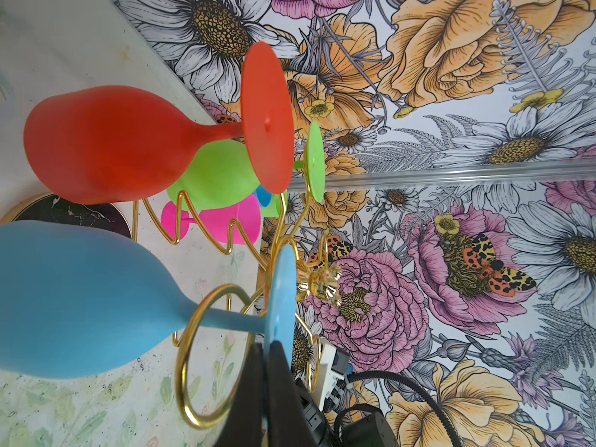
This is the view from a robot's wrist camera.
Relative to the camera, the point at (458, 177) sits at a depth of 31.4 in.
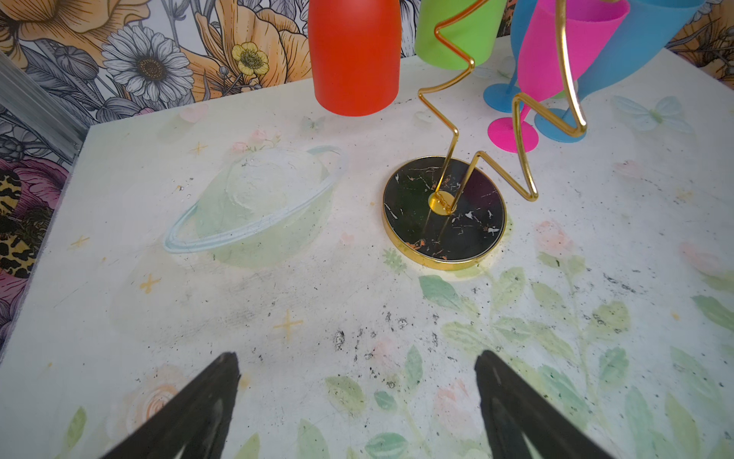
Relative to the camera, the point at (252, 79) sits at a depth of 20.1 in.
